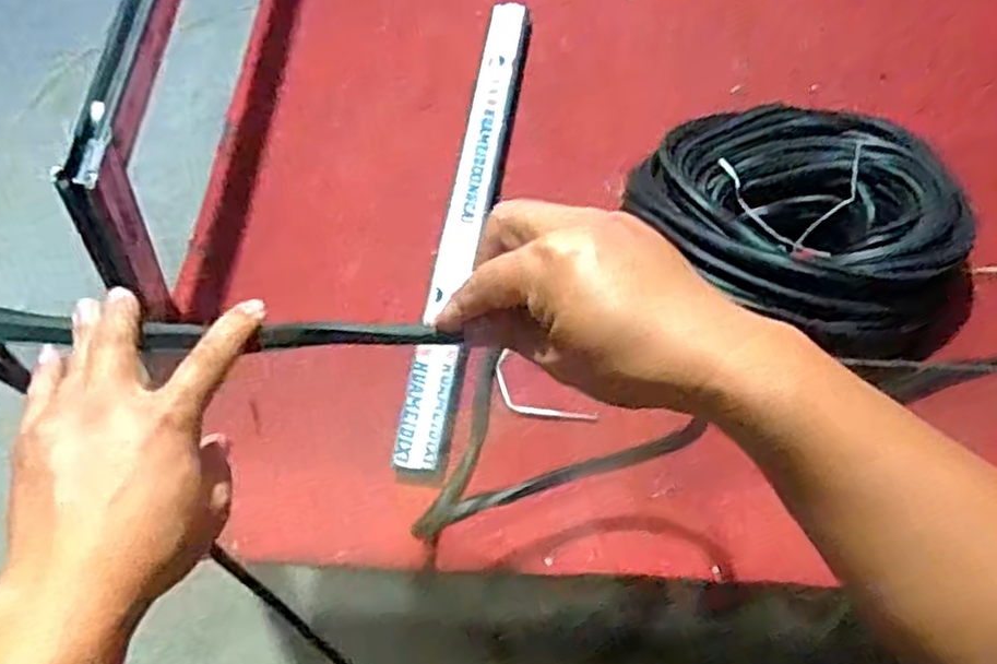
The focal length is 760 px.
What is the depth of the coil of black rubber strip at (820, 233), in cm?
85.2
